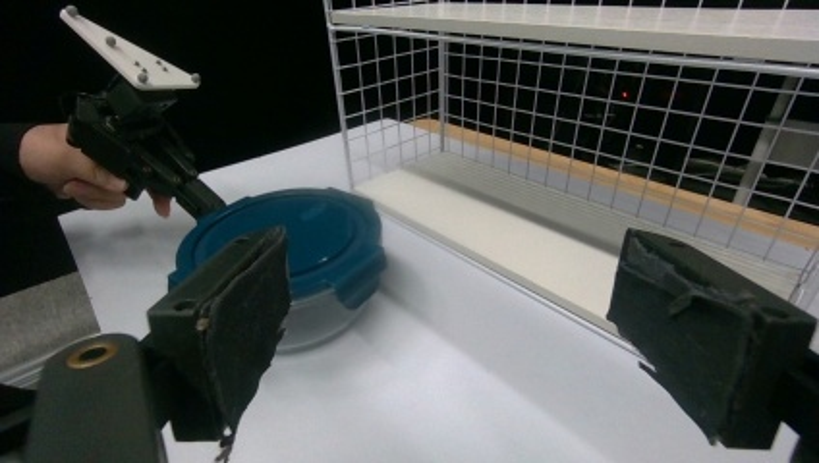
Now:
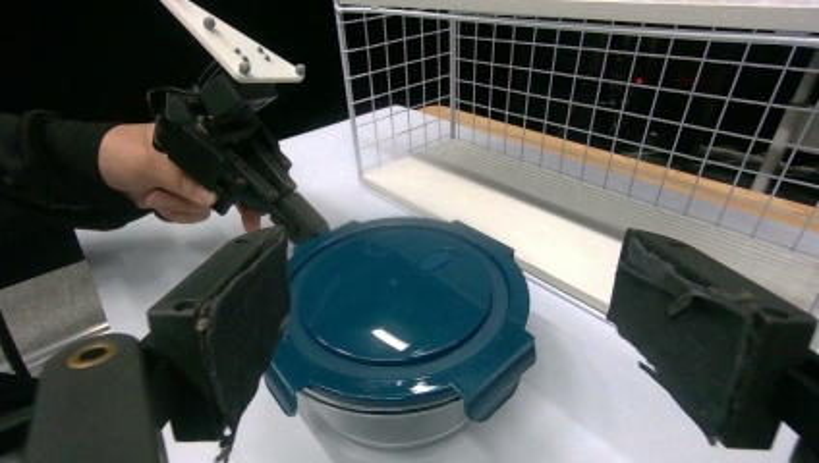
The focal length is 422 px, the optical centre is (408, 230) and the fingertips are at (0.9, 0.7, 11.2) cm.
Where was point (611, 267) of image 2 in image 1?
[595, 274]
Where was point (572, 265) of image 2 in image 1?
[556, 273]
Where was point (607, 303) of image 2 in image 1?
[593, 308]
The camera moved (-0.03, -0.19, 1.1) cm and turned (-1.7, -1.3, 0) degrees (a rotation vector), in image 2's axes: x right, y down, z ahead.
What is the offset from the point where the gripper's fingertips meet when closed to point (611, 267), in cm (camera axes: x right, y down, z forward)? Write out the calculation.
Match in image 1: (595, 274)
Lens distortion: small
Corrected for the turn = (595, 274) rotated by (1.7, 1.3, 0) degrees = (606, 262)
Disparity in x = 606 - 611 = -5 px, too small to triangulate
Estimated depth: about 32.6 cm
Right of the camera = (x - centre x) * depth / focal length = (611 - 408) * 32.6 / 422 = 15.7 cm
Down from the camera = (y - centre y) * depth / focal length = (267 - 230) * 32.6 / 422 = 2.9 cm
From the fingertips = (right, down, depth) - fingertips = (15.7, 2.9, 32.6) - (0.9, 0.7, 11.2) = (14.8, 2.2, 21.4) cm
Would closing now pinch that exact spot? no
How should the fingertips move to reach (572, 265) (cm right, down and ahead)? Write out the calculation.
Match in image 1: (556, 273)
Lens distortion: small
Corrected for the turn = (556, 273) rotated by (1.7, 1.3, 0) degrees = (566, 261)
Disparity in x = 566 - 572 = -6 px, too small to triangulate
Estimated depth: about 33.0 cm
Right of the camera = (x - centre x) * depth / focal length = (572 - 408) * 33.0 / 422 = 12.8 cm
Down from the camera = (y - centre y) * depth / focal length = (265 - 230) * 33.0 / 422 = 2.7 cm
From the fingertips = (right, down, depth) - fingertips = (12.8, 2.7, 33.0) - (0.9, 0.7, 11.2) = (11.9, 2.0, 21.8) cm
Would closing now pinch that exact spot? no
